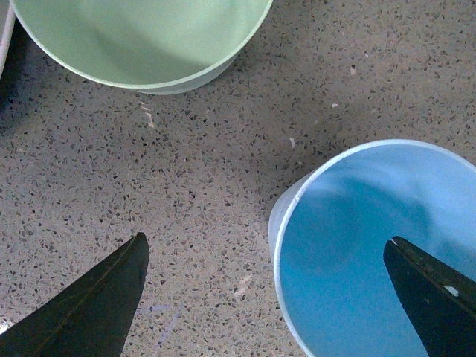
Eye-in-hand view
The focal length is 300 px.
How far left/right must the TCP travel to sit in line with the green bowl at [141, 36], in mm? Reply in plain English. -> In the left-right direction, the green bowl at [141, 36] is displaced from the claw by 63 millimeters left.
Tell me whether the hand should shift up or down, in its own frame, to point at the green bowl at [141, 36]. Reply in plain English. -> In the gripper's frame, the vertical direction toward the green bowl at [141, 36] is up.
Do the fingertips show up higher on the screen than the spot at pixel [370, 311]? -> Yes.
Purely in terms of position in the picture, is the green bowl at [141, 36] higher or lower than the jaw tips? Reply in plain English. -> In the picture, the green bowl at [141, 36] appears higher than the jaw tips.
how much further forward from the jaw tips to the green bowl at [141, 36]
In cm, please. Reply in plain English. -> Moving straight along its axis, the tool tip reaches the level of the green bowl at [141, 36] after 10.8 centimeters.
